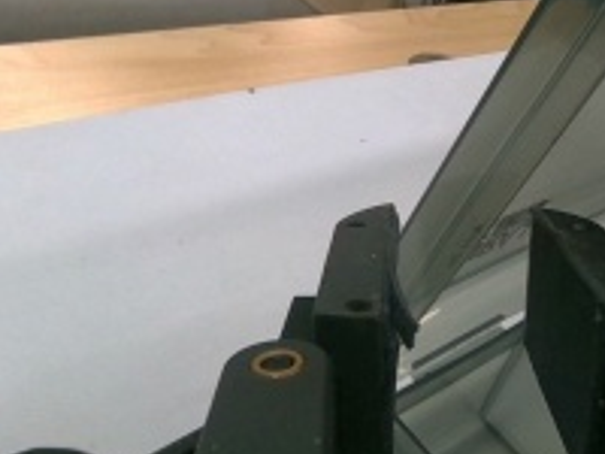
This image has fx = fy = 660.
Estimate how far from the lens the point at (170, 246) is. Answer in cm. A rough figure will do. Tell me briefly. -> Roughly 22 centimeters.
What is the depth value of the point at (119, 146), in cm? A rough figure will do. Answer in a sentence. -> I'd say 26 centimeters.
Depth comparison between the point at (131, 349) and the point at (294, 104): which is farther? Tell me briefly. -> The point at (294, 104).
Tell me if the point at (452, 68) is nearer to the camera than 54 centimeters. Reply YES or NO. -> YES
